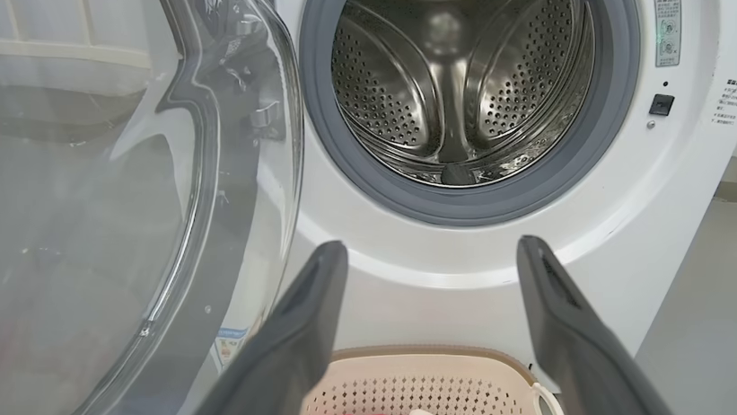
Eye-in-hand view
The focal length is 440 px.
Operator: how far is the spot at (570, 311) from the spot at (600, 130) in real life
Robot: Looks like 40.6 centimetres.
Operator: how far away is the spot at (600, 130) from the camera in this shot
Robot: The depth is 41.9 centimetres.
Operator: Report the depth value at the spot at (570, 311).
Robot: It's 7.7 centimetres away.
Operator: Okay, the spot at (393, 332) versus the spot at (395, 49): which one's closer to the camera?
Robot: The closer one is the spot at (393, 332).
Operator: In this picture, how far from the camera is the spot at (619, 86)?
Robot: Close to 39.1 centimetres.
